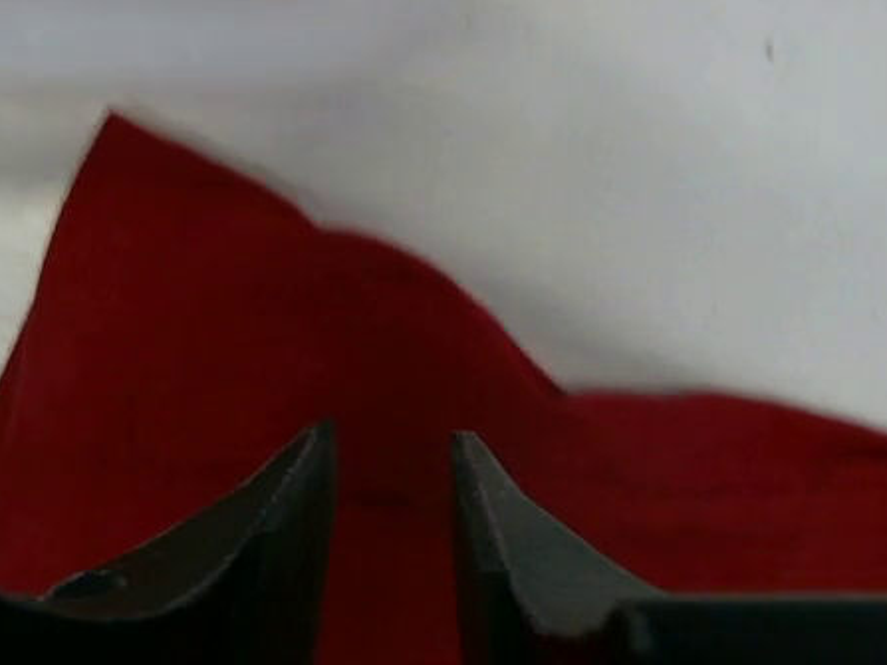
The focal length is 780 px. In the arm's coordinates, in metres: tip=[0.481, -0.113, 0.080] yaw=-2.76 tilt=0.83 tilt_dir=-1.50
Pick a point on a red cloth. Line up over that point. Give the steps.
Red cloth: at (383, 388)
Spot straight below the gripper: (331, 398)
Error right in the image: about 0.014 m
Error up in the image: about 0.002 m
Image right, in the arm's axes = (cos(yaw), sin(yaw)) = (cos(-2.76), sin(-2.76)) = (-0.928, -0.372)
Image up, in the arm's axes = (-sin(yaw), cos(yaw)) = (0.372, -0.928)
Move = error right * image right + error up * image up = 0.014 * (-0.928, -0.372) + 0.002 * (0.372, -0.928) = (-0.012, -0.007) m
Target = tip + move = (0.481, -0.113) + (-0.012, -0.007) = (0.469, -0.120) m
Distance to move = sqrt((-0.012)^2 + (-0.007)^2) = 0.014 m
Already lined up (within 0.02 m)? 0.014 < 0.02, so yes
